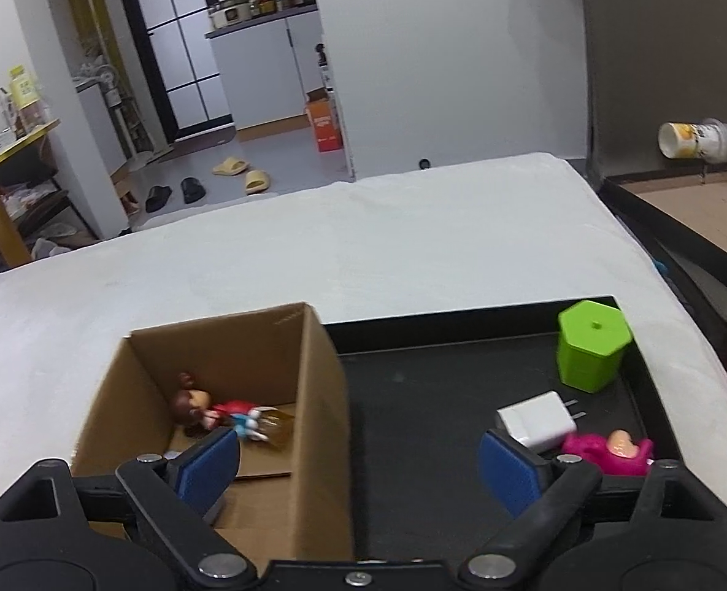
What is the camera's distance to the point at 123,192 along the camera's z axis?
2001mm

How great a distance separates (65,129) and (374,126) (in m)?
1.214

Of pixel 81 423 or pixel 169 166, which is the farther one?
pixel 169 166

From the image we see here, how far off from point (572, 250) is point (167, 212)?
1.906m

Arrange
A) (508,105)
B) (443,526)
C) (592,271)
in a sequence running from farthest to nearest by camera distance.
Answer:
(508,105)
(592,271)
(443,526)

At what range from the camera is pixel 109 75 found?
247.7cm

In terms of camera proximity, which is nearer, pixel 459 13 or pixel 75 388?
pixel 75 388

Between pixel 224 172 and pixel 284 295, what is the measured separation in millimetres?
1853

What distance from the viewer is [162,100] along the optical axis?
2853 millimetres

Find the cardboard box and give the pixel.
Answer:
[327,434]

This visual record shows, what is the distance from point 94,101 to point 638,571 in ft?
10.401

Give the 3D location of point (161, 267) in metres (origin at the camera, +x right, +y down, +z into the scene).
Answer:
(-0.288, -0.042, 0.611)

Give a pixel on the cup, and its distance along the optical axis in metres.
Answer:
[714,140], 0.563 metres

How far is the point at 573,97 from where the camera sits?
1.391m

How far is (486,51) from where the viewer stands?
4.368 feet

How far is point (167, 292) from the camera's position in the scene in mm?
551

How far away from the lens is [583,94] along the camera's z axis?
1.380 m

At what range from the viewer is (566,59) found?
1.310 meters

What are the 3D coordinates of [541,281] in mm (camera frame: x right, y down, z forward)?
(173, -15, 423)
